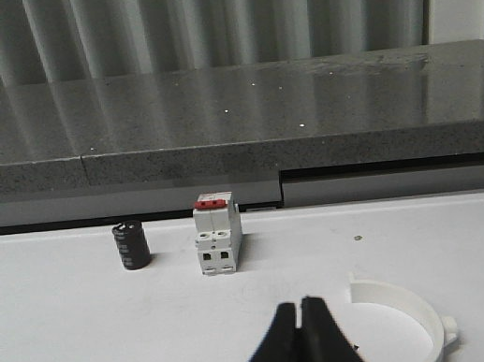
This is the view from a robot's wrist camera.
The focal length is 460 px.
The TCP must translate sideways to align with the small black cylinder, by 0.176 metres to the left.
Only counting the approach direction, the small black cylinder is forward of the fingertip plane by 0.339 metres.
